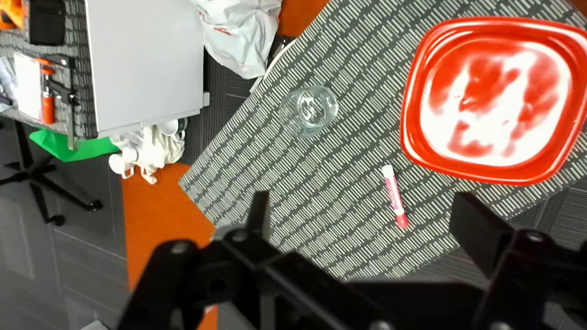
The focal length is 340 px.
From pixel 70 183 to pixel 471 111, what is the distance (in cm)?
202.6

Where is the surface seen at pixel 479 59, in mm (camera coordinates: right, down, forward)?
(268, -156, 491)

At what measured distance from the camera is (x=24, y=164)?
1.793 metres

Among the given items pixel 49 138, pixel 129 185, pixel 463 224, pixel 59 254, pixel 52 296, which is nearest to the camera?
pixel 463 224

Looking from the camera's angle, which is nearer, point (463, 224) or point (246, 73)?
point (463, 224)

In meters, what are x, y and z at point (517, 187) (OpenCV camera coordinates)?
(0.356, 0.034, 0.542)

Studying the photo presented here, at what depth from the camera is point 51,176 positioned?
1906 millimetres

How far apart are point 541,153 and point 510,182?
5.9 cm

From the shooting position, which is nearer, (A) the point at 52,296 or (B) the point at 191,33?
(B) the point at 191,33

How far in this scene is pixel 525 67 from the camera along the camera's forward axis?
474 millimetres

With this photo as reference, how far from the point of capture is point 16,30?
2.809 feet

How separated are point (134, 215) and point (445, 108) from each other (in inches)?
64.47

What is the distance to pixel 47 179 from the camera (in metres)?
1.822

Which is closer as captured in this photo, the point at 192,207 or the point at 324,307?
the point at 324,307

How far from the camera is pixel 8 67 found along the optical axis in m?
0.902

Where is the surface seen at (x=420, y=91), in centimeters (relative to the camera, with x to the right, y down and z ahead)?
(19.8, -11.9, 53.5)

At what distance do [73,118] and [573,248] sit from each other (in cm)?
151.1

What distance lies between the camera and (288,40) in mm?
1173

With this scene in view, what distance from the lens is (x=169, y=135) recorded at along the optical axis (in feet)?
4.617

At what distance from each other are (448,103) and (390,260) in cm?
31.8

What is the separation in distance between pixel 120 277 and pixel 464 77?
204.6cm

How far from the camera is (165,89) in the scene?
3.670 ft

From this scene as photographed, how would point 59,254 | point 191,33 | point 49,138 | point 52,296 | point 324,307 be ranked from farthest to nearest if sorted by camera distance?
1. point 52,296
2. point 59,254
3. point 49,138
4. point 191,33
5. point 324,307
